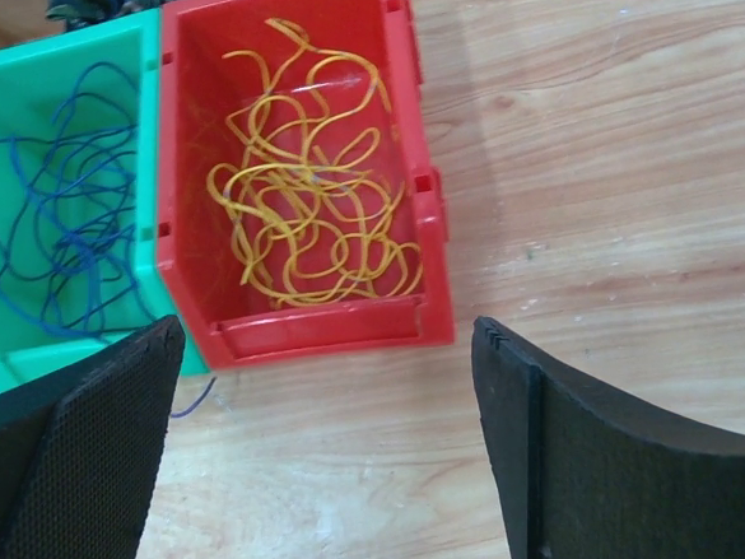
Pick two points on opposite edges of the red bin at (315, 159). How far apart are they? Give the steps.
Real span ≈ 12.0 cm
Edges: (158, 177), (426, 147)
Apparent span = sqrt((426 - 158)^2 + (177 - 147)^2) = 270 px
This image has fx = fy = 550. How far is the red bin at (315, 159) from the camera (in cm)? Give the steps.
Depth = focal length * real span / apparent span = 550 * 12.0 / 270 = 24.4 cm
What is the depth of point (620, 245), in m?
0.27
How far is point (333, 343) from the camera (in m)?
0.25
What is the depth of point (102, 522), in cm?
10.0
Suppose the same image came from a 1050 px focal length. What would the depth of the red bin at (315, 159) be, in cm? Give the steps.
Depth = focal length * real span / apparent span = 1050 * 12.0 / 270 = 46.7 cm
